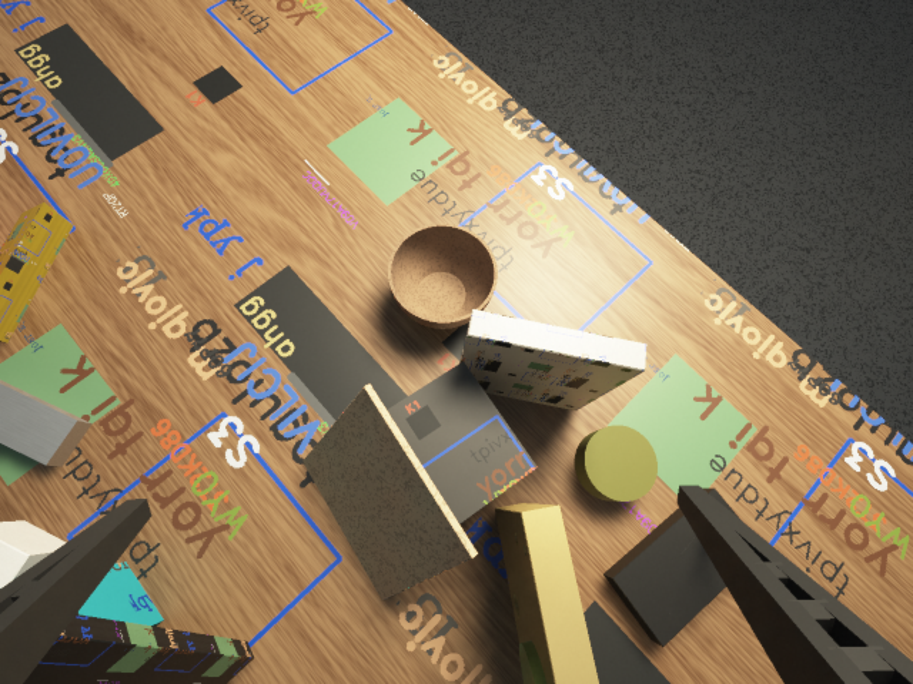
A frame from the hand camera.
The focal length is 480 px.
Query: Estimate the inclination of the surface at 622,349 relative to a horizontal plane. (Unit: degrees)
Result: 0
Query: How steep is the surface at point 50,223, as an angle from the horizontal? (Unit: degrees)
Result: 90
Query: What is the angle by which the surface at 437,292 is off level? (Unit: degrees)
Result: 0
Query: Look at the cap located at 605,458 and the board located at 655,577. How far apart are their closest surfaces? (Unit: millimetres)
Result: 28
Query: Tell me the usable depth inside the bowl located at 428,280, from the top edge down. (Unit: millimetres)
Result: 42
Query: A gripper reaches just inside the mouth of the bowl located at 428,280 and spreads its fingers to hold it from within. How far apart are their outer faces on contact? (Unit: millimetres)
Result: 78
